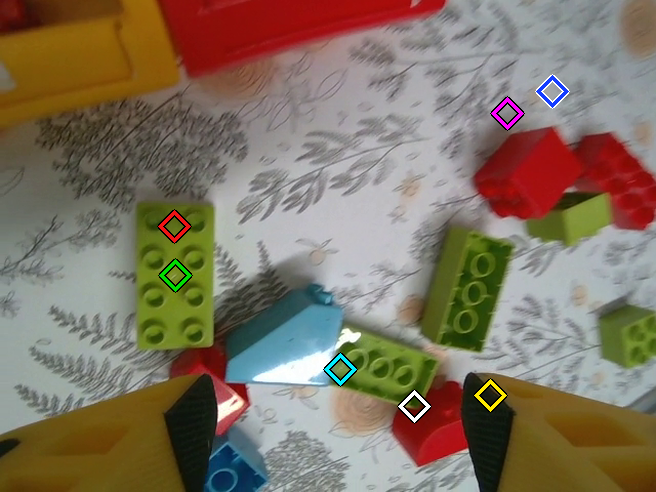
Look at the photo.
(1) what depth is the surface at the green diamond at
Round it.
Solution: Approx. 0.17 meters.
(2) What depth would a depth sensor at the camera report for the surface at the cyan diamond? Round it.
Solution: Approx. 0.21 meters.
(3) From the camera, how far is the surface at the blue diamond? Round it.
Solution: Approx. 0.24 meters.
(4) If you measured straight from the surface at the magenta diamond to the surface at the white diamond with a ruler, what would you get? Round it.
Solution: Approx. 0.18 meters.
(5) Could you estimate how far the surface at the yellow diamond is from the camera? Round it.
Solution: Approx. 0.08 meters.
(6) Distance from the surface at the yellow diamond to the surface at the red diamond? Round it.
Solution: Approx. 0.14 meters.
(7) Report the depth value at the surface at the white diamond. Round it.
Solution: Approx. 0.22 meters.
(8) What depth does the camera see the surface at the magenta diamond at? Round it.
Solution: Approx. 0.23 meters.
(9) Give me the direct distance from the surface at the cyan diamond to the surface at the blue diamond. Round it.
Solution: Approx. 0.21 meters.
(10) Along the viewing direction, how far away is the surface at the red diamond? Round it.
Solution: Approx. 0.17 meters.
